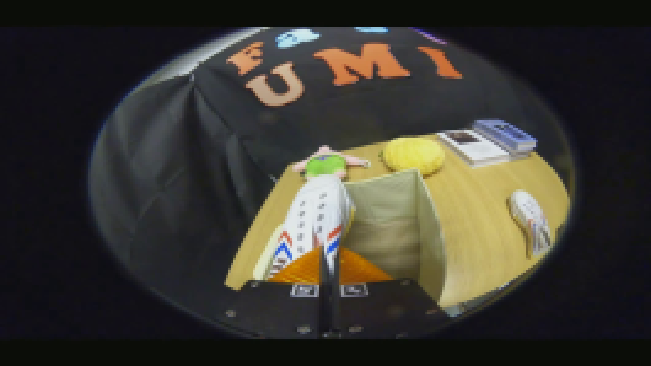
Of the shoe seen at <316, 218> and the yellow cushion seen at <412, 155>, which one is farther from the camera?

yellow cushion

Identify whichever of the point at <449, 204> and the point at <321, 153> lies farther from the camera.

point at <321, 153>

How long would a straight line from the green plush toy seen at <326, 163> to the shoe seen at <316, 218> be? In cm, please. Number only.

34.6

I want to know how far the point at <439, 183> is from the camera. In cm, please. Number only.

36.3

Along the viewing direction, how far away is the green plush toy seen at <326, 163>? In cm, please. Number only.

48.0

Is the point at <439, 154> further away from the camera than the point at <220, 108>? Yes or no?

no

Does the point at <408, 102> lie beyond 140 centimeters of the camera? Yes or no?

no

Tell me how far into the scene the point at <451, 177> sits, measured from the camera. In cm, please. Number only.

36.0

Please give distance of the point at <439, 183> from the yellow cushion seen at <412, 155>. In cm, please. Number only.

11.2

